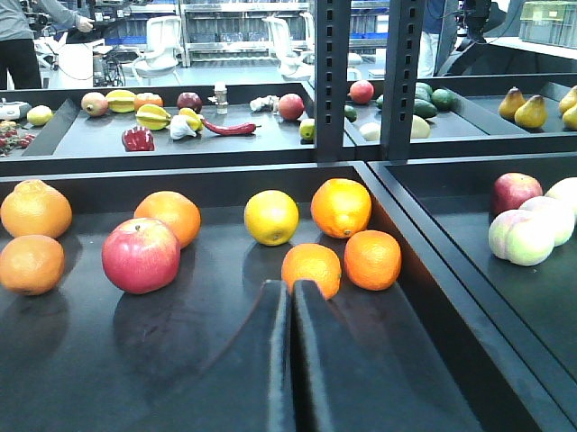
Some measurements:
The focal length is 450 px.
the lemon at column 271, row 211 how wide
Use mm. about 80 mm
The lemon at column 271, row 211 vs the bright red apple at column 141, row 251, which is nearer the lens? the bright red apple
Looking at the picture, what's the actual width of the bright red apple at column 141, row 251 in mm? about 90 mm
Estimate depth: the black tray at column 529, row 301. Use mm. about 555 mm
